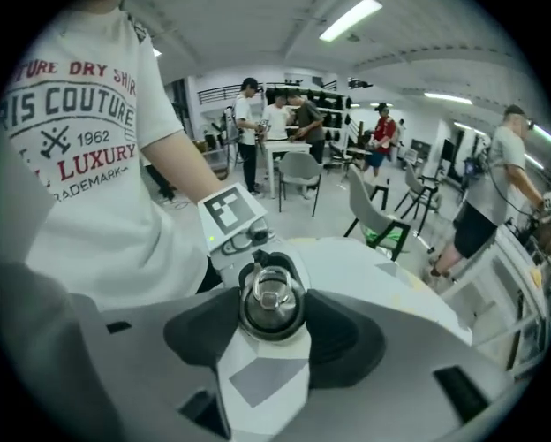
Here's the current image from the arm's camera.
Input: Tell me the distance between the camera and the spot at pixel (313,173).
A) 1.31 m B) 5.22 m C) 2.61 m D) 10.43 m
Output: A) 1.31 m
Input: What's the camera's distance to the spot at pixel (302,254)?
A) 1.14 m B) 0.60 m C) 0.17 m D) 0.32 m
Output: D) 0.32 m
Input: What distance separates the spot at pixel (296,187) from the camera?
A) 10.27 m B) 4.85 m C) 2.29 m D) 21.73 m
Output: C) 2.29 m
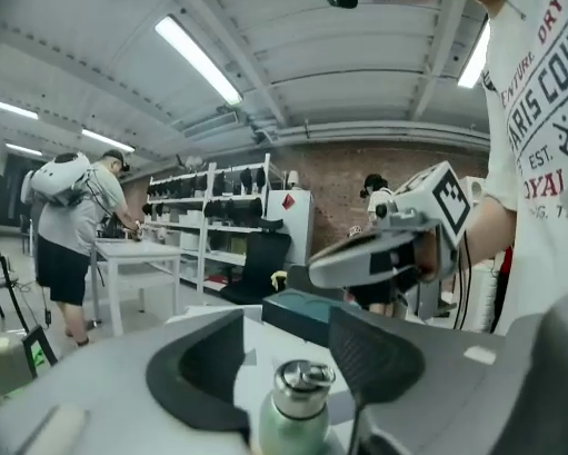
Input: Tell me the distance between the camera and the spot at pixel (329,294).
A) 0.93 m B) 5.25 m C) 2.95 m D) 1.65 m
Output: A) 0.93 m
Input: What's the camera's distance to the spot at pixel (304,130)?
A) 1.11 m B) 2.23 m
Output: B) 2.23 m
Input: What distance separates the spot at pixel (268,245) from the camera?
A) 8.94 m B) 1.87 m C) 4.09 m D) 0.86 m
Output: B) 1.87 m
